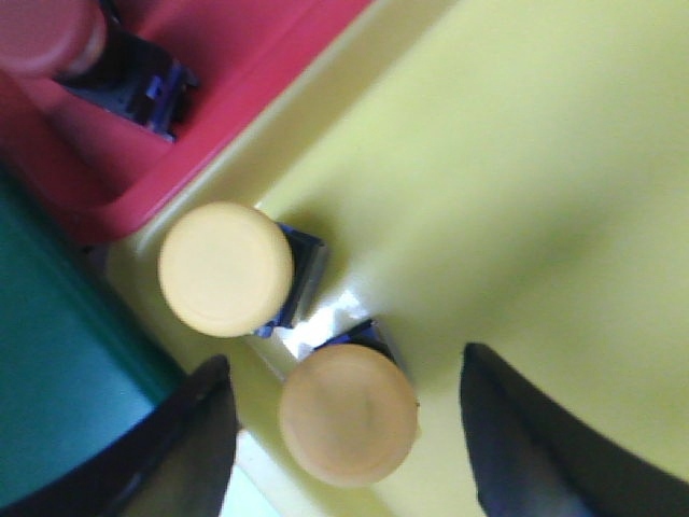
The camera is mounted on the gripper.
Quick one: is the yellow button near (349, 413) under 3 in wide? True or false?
True

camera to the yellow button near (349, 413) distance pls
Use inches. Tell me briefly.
The depth is 5.4 in.

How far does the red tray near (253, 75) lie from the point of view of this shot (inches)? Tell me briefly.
Roughly 7.6 in from the viewpoint.

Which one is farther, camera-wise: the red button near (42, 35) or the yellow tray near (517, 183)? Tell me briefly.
The yellow tray, by depth.

